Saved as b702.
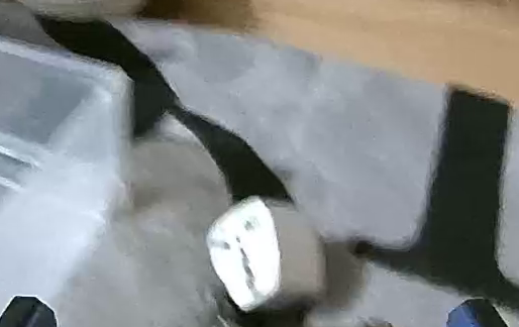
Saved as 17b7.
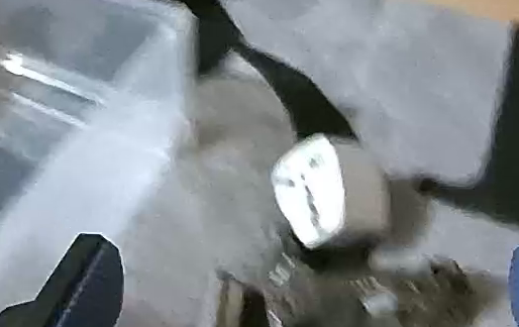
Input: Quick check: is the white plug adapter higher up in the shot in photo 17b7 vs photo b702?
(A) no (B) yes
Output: B
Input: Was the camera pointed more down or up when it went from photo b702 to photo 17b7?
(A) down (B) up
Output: A
